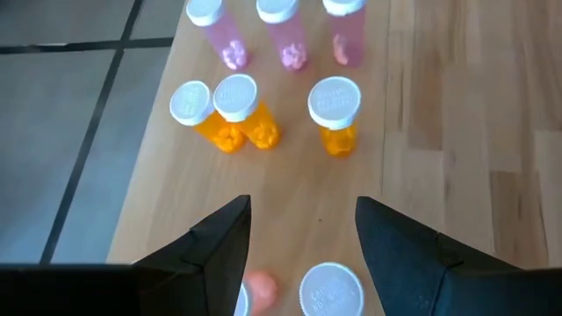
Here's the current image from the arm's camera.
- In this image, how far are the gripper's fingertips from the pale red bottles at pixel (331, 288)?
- 3.5 centimeters.
